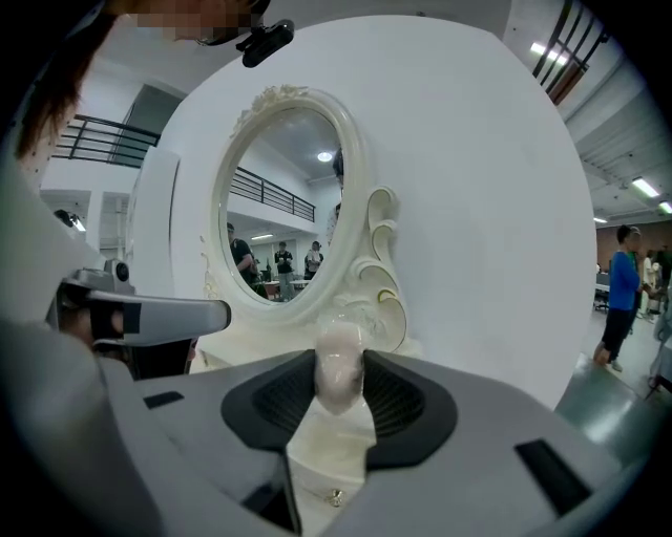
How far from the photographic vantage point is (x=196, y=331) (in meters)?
0.082

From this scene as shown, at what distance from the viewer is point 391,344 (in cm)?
26.2

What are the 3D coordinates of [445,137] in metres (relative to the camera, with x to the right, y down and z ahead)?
(0.205, -0.260, 0.219)

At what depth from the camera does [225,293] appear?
411 millimetres

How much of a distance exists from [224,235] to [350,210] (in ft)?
1.454

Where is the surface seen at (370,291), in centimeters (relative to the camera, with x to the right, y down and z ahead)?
(5.3, 3.3, 27.3)

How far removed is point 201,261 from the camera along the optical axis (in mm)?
468

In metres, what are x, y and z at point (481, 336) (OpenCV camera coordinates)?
(0.267, 0.121, 0.229)

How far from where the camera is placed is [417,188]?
248 millimetres

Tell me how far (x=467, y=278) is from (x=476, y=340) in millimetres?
123

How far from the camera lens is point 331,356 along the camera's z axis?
103 millimetres

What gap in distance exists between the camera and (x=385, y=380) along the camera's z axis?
7.8 centimetres

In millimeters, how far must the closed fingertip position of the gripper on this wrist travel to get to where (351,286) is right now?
180

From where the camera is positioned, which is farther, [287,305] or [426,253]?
[287,305]

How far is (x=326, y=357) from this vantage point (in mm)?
103

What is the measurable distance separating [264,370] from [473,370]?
0.379 metres

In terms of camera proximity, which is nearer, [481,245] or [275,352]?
[481,245]

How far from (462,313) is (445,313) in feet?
0.106

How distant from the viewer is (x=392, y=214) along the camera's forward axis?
0.854 ft

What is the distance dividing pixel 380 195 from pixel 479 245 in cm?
19.4

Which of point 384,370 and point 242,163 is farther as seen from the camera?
point 242,163

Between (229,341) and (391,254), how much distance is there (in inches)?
17.99

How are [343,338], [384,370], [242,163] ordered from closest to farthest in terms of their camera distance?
[384,370] → [343,338] → [242,163]

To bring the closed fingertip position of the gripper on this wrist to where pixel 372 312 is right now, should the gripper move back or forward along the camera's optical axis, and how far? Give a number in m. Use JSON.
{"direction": "forward", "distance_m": 0.157}

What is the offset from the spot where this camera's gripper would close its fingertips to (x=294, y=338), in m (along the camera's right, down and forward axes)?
(-0.097, 0.100, 0.238)

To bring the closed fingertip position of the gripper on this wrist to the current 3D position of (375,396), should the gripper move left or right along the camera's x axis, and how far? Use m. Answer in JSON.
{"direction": "right", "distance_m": 0.030}

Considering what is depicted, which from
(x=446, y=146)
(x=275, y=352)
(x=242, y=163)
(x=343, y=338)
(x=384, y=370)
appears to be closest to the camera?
(x=384, y=370)
